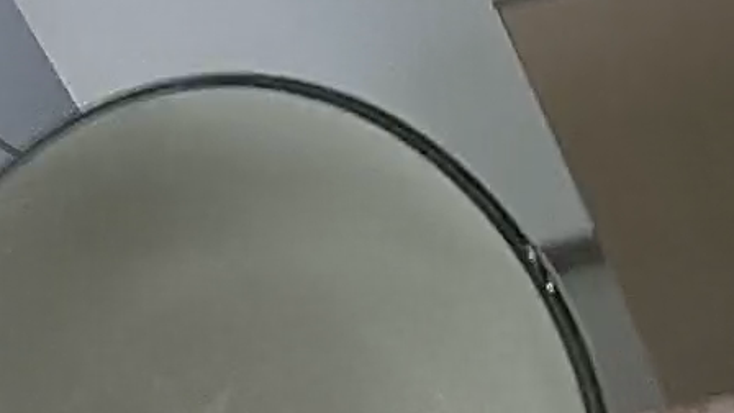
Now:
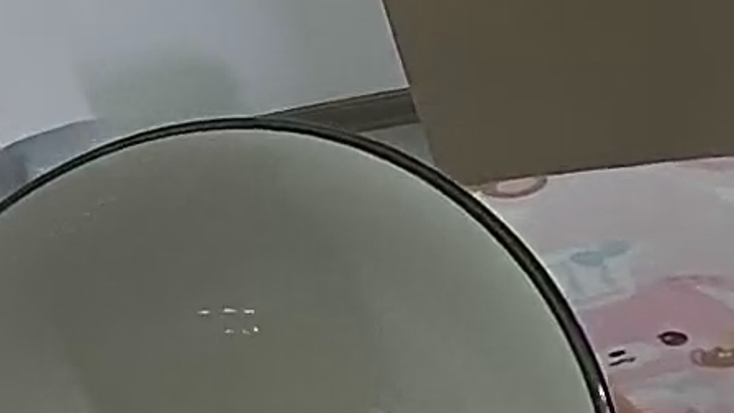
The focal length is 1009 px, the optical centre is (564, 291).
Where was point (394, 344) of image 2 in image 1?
out of view
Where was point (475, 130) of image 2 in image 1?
[664, 285]
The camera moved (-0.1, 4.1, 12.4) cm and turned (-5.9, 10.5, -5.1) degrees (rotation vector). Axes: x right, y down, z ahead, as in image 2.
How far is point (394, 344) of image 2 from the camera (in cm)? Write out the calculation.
Same point in image 1: out of view, so can't triangulate
Depth ≈ 14.8 cm
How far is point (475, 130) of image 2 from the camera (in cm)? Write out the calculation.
Same point in image 1: (664, 285)
Lens distortion: small
Corrected for the turn = (664, 285) rotated by (5.9, -10.5, 5.1) degrees = (483, 181)
Shift in y = 181 - 130 = 51 px
Pixels from centre = 181 - 291 = -110 px
Depth = (focal length * move down - pixels from centre * move ahead) / shift = (1009 * 4.1 - (-110) * 12.4) / 51 = (4136.9 - (-1364)) / 51 = 5500.9 / 51 = 107.9 cm
